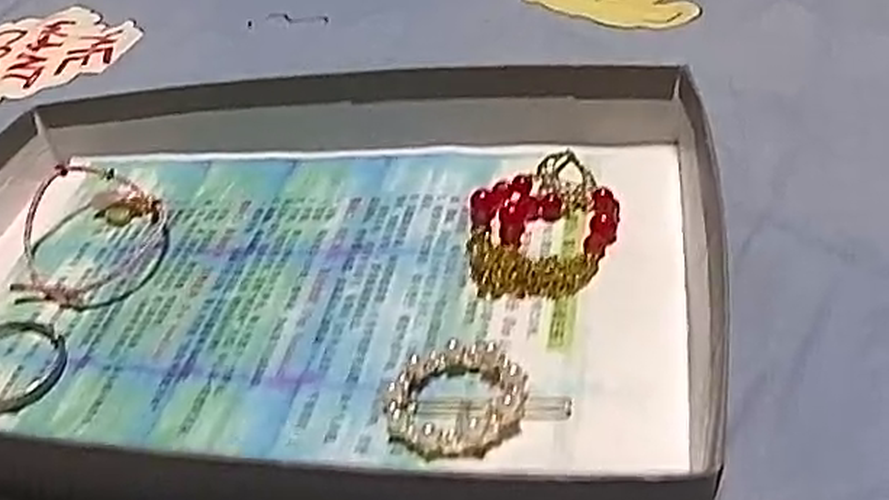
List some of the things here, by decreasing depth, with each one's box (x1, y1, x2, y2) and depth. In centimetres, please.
- red beaded bracelet: [467, 151, 621, 299], 31.4 cm
- silver bangle: [380, 338, 529, 461], 24.0 cm

